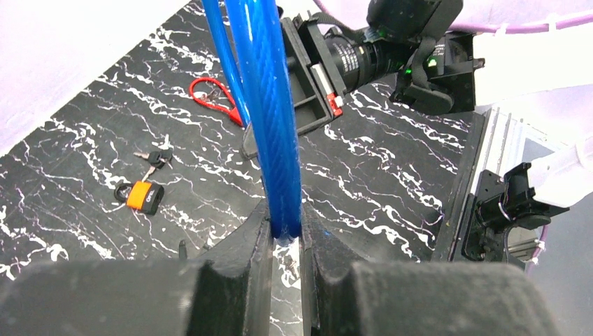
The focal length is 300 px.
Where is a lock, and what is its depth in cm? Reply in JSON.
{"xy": [145, 196], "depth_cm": 46.8}
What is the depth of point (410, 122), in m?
0.65
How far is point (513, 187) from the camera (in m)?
0.48
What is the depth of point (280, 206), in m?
0.10
